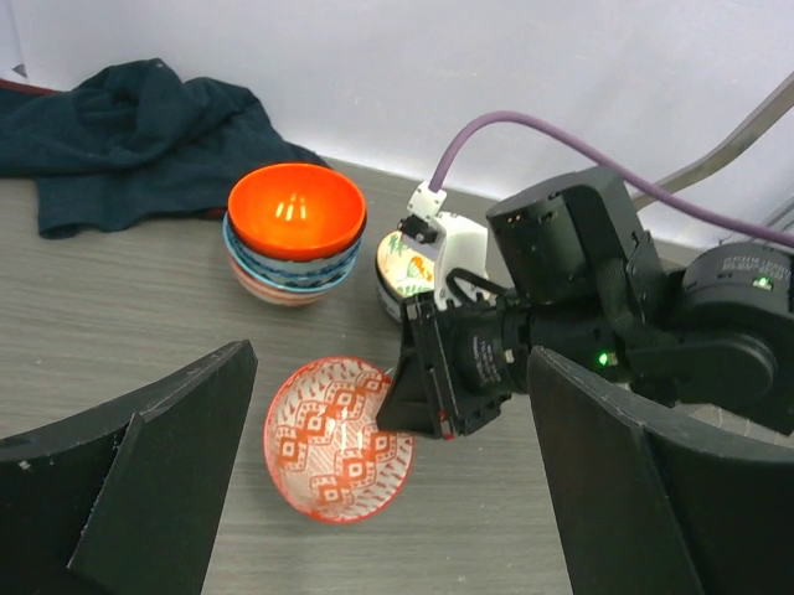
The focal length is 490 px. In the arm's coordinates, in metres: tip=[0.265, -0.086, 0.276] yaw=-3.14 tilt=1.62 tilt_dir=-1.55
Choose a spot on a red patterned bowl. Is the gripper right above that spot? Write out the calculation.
Red patterned bowl: pixel (338, 467)
Where the gripper would land: (269, 567)
Error right in the picture ≈ 0.034 m
Error up in the picture ≈ 0.063 m
Picture right, in the arm's axes = (cos(yaw), sin(yaw)) = (cos(-3.14), sin(-3.14)) = (-1.000, -0.002)
Picture up, in the arm's axes = (-sin(yaw), cos(yaw)) = (0.002, -1.000)
Move = error right × picture right + error up × picture up = 0.034 × (-1.000, -0.002) + 0.063 × (0.002, -1.000) = (-0.034, -0.063) m
Goal = tip + move = (0.265, -0.086) + (-0.034, -0.063) = (0.231, -0.149) m
Distance to move = √((-0.034)² + (-0.063)²) = 0.072 m
Lined up (within 0.02 m)? 0.072 ≥ 0.02, so no
